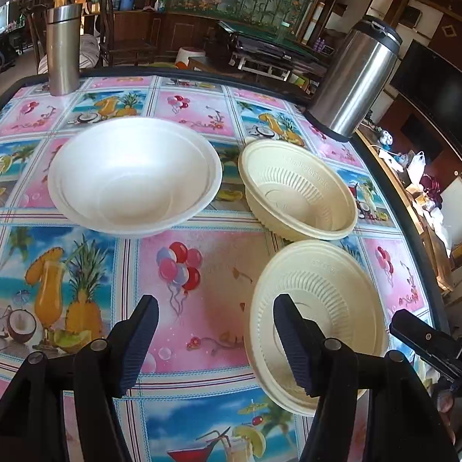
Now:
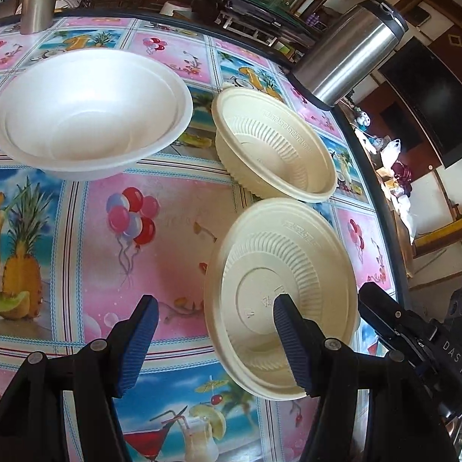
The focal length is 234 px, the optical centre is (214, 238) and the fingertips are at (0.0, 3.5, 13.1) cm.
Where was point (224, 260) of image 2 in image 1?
[259, 298]
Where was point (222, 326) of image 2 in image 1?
[259, 354]
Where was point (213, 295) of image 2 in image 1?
[251, 329]
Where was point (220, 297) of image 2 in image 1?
[257, 330]
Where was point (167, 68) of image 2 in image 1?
[194, 130]
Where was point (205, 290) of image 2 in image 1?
[245, 325]
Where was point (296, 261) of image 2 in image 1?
[326, 294]
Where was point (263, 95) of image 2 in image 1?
[283, 143]
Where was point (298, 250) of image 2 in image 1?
[327, 284]
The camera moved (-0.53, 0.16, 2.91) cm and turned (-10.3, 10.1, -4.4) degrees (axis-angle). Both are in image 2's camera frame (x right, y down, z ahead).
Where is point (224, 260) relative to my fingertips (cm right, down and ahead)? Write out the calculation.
Same point in image 1: (259, 298)
Lens distortion: too large to triangulate
Depth ≈ 12.7 cm
Right of the camera = (x - centre x) × depth / focal length = (224 - 214) × 12.7 / 234 = 0.5 cm
Down from the camera = (y - centre y) × depth / focal length = (260 - 238) × 12.7 / 234 = 1.2 cm
Offset = (right, down, depth) - fingertips = (0.5, 1.2, 12.7) - (0.0, 3.5, 13.1) = (0.5, -2.3, -0.4) cm
Would the fingertips close on that exact spot? no
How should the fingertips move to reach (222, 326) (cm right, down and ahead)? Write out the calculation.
Same point in image 1: (259, 354)
Lens distortion: too large to triangulate
Depth ≈ 11.5 cm
Right of the camera ≈ 0.4 cm
Down from the camera ≈ 4.6 cm
Offset = (right, down, depth) - fingertips = (0.4, 4.6, 11.5) - (0.0, 3.5, 13.1) = (0.4, 1.1, -1.6) cm
Would the fingertips close on that exact spot? yes
